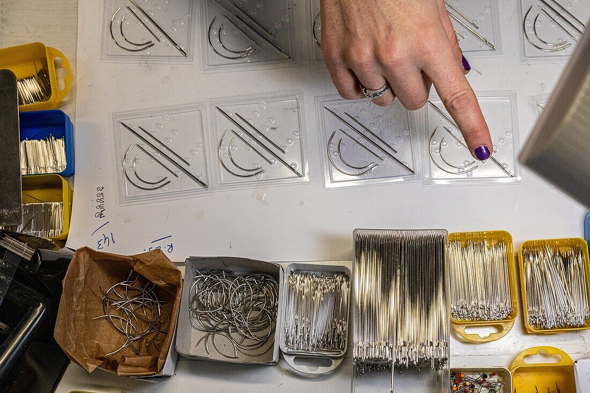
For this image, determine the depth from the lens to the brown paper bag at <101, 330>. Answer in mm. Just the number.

475

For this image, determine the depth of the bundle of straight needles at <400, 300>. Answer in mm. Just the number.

417

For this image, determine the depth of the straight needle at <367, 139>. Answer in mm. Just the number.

504

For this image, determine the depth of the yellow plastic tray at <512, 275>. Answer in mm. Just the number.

444

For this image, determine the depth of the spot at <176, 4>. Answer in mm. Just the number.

554

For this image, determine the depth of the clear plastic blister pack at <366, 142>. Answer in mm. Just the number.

504

